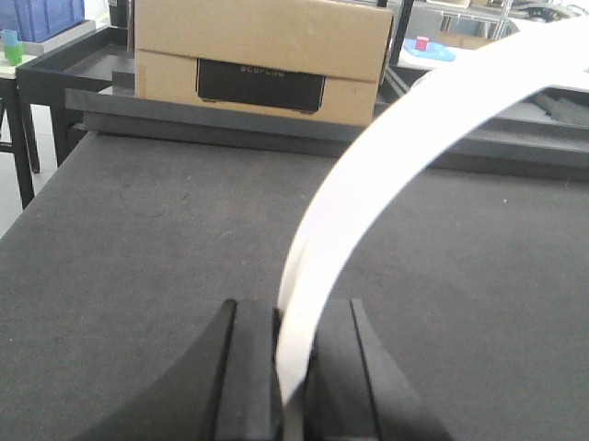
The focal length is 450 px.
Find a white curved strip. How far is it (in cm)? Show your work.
Pixel: (386, 156)
Endpoints: (281, 312), (564, 20)
Apparent size = sqrt((564 - 281)^2 + (312 - 20)^2) = 407 px
Actual size ≈ 8.5 cm
Distance from the camera = focal length * actual size / apparent size = 450 * 8.5 / 407 = 9.4 cm
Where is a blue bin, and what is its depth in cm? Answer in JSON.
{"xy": [41, 16], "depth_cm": 137.9}
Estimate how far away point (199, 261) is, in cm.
60.0
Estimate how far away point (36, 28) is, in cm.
135.7
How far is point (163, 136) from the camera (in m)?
0.898
